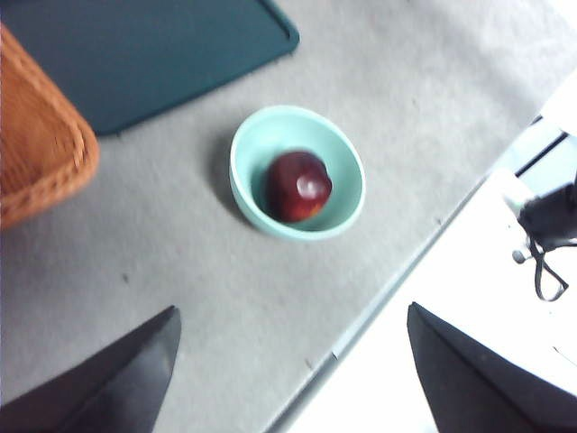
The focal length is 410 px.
### What would you say the width of the red apple is? Reply in plain English.
The true width of the red apple is 56 mm.

### Please report the distance between the lens and the pale green bowl. Reply in plain English.
Along the camera's viewing axis, the pale green bowl is 372 mm out.

### So how far is the pale green bowl seen at (277, 130) from the basket seen at (49, 146)? Reply in plain English.
In the real scene, the pale green bowl seen at (277, 130) and the basket seen at (49, 146) are separated by 179 mm, point to point.

### Where along the depth axis is the basket, counting from the camera? Reply in plain English.
The camera sees the basket at a depth of 283 mm.

